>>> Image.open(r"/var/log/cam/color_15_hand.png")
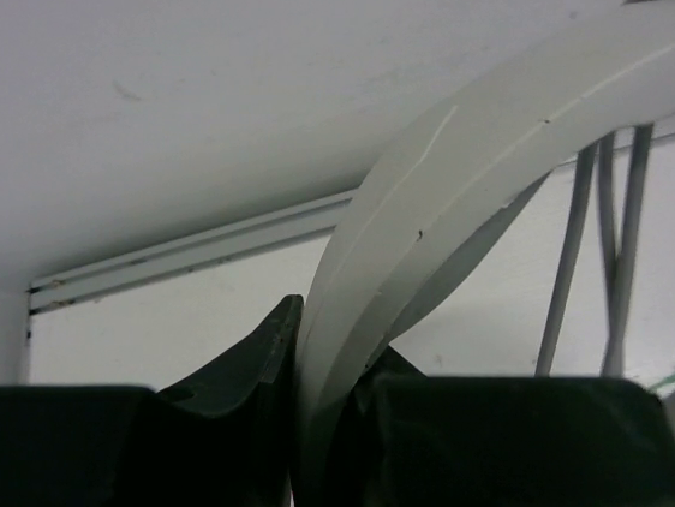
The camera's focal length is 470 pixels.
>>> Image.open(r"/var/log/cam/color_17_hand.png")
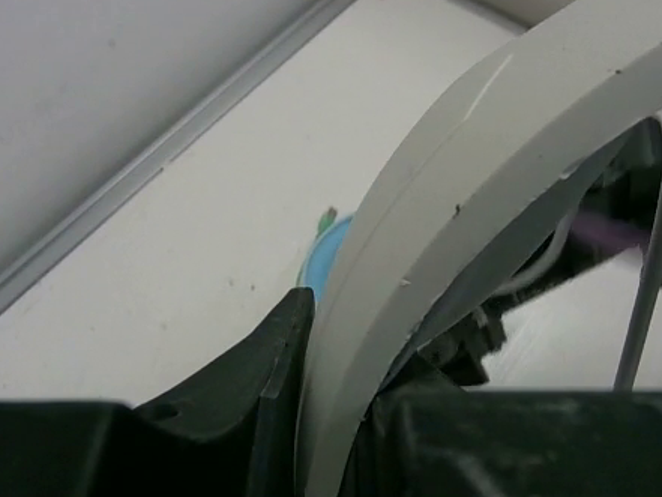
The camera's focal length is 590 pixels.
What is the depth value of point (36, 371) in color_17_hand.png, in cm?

65.6 centimetres

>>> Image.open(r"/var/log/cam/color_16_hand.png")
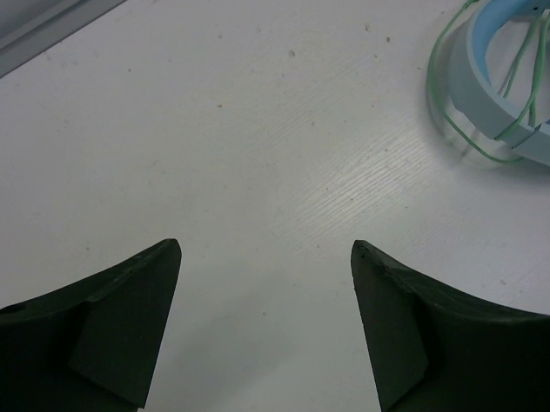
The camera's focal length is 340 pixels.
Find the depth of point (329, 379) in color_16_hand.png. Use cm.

33.1 centimetres

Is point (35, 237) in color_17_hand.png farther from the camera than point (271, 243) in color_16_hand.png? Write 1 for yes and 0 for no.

1

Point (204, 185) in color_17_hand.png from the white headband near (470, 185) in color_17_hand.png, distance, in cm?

71.0 centimetres

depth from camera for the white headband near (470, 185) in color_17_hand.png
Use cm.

7.1 centimetres

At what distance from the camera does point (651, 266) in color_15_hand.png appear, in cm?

44.9 centimetres

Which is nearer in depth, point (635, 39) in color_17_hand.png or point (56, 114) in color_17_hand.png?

point (635, 39) in color_17_hand.png

